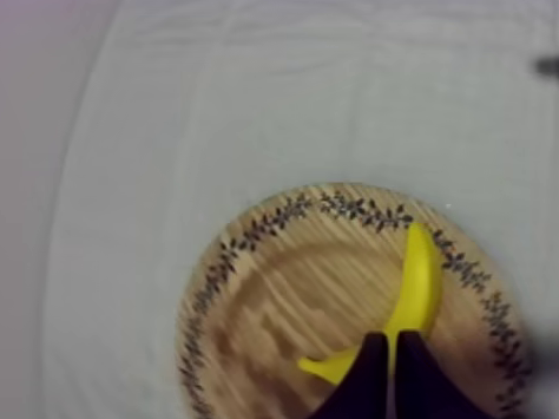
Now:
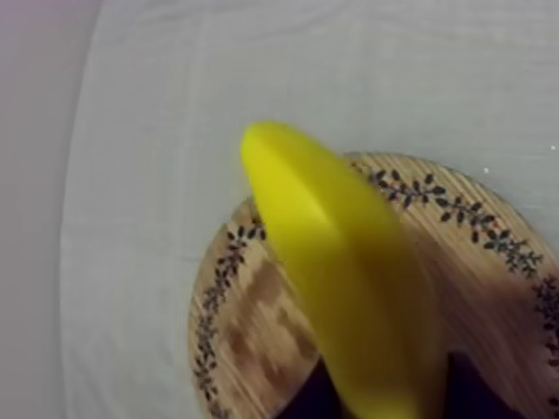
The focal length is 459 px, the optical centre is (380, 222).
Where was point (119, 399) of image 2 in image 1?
[94, 395]
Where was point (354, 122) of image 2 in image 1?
[342, 158]
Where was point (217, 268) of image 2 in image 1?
[208, 274]
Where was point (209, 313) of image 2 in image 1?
[198, 315]
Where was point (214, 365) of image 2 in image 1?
[200, 363]
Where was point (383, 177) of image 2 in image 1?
[362, 205]
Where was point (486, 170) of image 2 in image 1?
[448, 205]
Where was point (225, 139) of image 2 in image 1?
[226, 163]
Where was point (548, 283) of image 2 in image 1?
[496, 300]
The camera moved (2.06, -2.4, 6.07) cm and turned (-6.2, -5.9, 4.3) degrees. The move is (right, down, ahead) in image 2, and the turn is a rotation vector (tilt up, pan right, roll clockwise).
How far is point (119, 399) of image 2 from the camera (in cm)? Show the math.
Match in image 1: (94, 395)
Lens distortion: too large to triangulate
Depth by eye ≈ 45.1 cm
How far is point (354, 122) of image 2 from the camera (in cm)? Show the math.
Match in image 1: (342, 158)
Lens distortion: small
With the camera's turn undone = (342, 158) rotated by (6.2, 5.9, -4.3) degrees = (382, 108)
Parallax in x = 382 - 354 = 28 px
Pixels from centre = 382 - 380 = 2 px
Depth = (focal length · move right - pixels from centre · move ahead) / parallax = (459 · 2.06 - 2 · 6.07) / 28 = (945.54 - 12.14) / 28 = 933.4 / 28 = 33.3 cm
